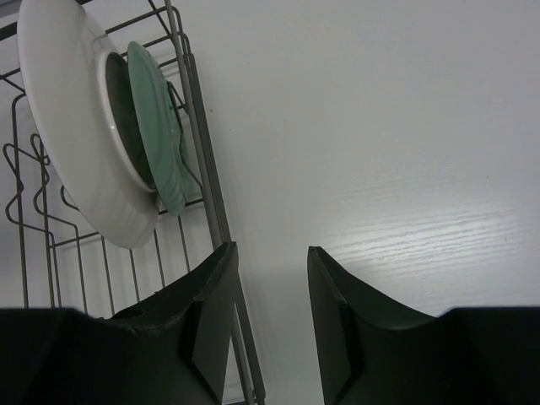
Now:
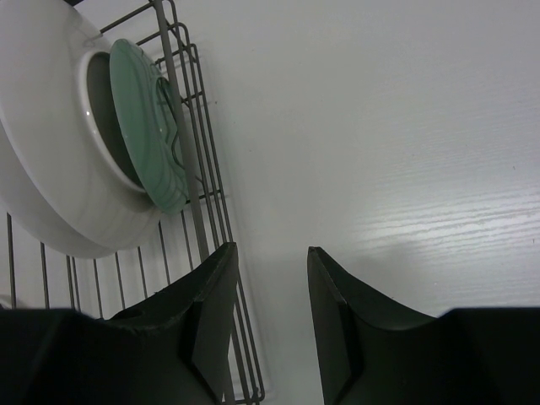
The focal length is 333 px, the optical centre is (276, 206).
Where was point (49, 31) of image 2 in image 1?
[69, 29]
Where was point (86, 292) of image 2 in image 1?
[68, 300]
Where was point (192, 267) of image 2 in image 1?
[189, 269]
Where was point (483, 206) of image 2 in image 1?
[463, 209]
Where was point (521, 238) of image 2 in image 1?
[495, 238]
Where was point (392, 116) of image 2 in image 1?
[381, 129]
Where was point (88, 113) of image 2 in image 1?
[107, 109]
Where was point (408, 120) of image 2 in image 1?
[396, 132]
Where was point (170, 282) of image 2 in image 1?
[165, 284]
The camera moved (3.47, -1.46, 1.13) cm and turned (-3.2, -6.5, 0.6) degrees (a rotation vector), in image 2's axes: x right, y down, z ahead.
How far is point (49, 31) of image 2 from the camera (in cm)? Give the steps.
Match in image 1: (69, 29)
Lens distortion: small
With the camera's turn undone = (69, 29) rotated by (3.2, 6.5, -0.6) degrees = (111, 18)
Shift in x = 111 − 49 = 62 px
Pixels from centre = 111 − 276 = -165 px
Depth = (focal length × move right − pixels from centre × move ahead) ÷ shift = (333 × 3.47 − (-165) × 1.13) ÷ 62 = (1155.51 − (-186.45)) ÷ 62 = 1341.96 ÷ 62 = 21.6 cm
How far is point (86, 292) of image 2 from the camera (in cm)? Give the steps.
Match in image 1: (68, 300)
Lens distortion: small
With the camera's turn undone = (68, 300) rotated by (3.2, 6.5, -0.6) degrees = (120, 277)
Shift in x = 120 − 86 = 34 px
Pixels from centre = 120 − 276 = -156 px
Depth = (focal length × move right − pixels from centre × move ahead) ÷ shift = (333 × 3.47 − (-156) × 1.13) ÷ 34 = (1155.51 − (-176.28)) ÷ 34 = 1331.79 ÷ 34 = 39.2 cm
